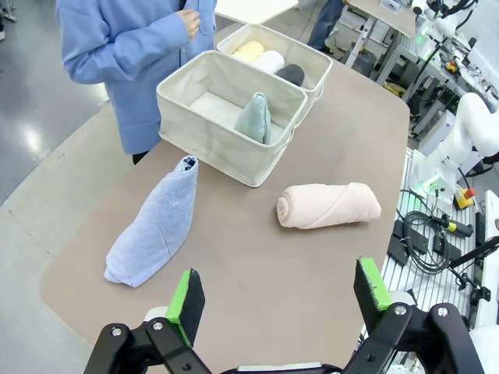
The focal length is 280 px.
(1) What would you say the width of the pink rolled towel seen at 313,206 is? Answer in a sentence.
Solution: To fit around the pink rolled towel seen at 313,206, the fingers should spread 8.1 cm.
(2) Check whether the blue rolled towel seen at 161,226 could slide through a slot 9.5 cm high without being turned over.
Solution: nope
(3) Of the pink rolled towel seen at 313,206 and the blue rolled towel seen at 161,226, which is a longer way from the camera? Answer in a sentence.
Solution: For the pink rolled towel seen at 313,206 versus the blue rolled towel seen at 161,226, the deeper object is the pink rolled towel.
